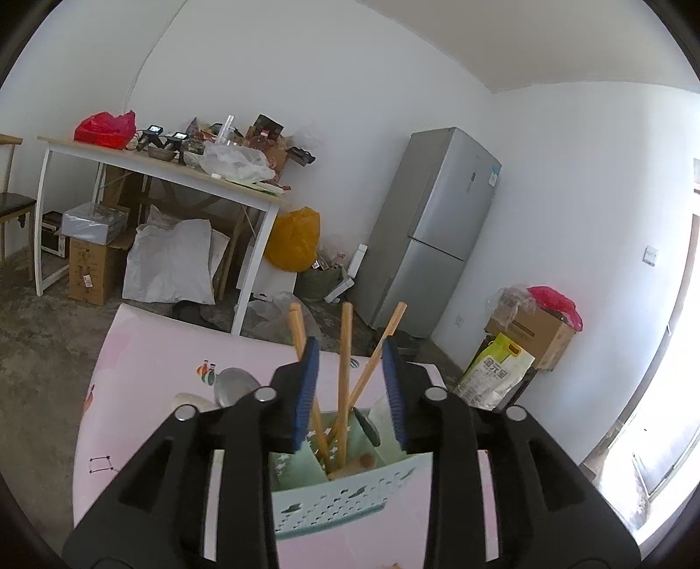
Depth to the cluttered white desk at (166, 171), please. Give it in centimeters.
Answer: 66.6 centimeters
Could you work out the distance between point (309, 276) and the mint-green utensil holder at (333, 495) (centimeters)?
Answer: 179.1 centimeters
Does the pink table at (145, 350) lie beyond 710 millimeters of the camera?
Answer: no
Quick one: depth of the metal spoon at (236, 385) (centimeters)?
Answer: 19.8 centimeters
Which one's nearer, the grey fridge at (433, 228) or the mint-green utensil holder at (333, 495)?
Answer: the mint-green utensil holder
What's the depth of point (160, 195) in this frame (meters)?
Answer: 1.516 meters
